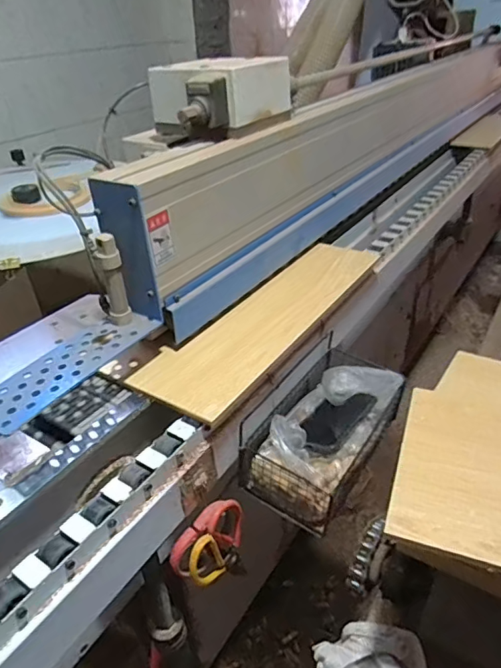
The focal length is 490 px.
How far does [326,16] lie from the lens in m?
1.63

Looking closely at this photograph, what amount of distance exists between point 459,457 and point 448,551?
12.7 cm

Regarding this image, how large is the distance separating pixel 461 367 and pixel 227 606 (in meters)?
0.74

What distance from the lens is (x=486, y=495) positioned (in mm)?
485

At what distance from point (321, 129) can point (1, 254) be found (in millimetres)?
677

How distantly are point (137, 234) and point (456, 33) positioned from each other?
4.880 feet

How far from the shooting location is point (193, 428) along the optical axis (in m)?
0.55

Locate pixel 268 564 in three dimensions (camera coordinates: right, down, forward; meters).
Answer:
(0.042, 0.531, 1.126)

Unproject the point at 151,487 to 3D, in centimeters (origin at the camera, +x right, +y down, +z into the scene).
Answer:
(-10.2, 15.9, 50.5)

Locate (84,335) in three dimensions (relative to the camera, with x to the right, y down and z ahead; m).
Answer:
(-0.206, 0.002, 0.607)

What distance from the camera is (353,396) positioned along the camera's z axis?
2.491 feet

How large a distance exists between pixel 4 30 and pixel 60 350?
209.9 centimetres

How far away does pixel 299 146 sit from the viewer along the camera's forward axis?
79.5cm

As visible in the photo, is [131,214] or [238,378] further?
[238,378]

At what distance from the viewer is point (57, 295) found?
7.985ft

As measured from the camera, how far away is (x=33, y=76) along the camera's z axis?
218.5 cm

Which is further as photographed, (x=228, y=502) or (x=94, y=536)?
(x=228, y=502)

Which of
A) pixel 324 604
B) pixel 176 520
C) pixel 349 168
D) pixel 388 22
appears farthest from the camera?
pixel 388 22

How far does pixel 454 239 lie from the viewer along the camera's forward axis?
5.636 feet

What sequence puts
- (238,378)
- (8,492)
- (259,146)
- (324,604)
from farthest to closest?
(324,604) > (259,146) > (238,378) > (8,492)

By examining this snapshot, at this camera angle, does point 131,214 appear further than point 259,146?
No

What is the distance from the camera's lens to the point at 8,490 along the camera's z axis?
0.50 metres

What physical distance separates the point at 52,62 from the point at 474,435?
2477 millimetres
